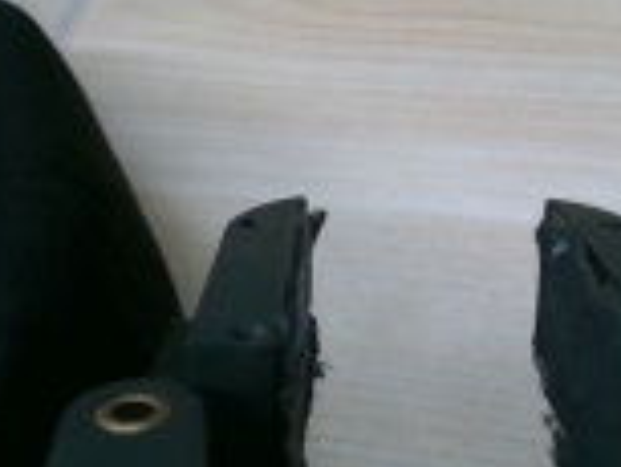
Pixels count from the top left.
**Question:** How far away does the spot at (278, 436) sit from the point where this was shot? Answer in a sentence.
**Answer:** The camera is 76 mm from the spot at (278, 436).

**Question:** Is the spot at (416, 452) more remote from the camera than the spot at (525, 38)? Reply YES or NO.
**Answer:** NO

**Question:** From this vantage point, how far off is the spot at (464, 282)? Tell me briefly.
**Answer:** Depth: 153 mm.

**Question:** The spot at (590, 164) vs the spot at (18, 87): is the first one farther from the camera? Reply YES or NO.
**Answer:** YES

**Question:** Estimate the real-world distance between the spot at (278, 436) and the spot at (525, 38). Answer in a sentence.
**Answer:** My estimate is 125 mm.

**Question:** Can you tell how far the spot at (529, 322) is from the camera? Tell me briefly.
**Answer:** Estimated at 146 mm.

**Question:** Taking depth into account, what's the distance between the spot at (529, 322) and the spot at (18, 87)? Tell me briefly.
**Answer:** roughly 88 mm

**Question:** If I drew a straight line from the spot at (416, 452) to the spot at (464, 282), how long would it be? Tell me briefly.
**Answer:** Approximately 31 mm.

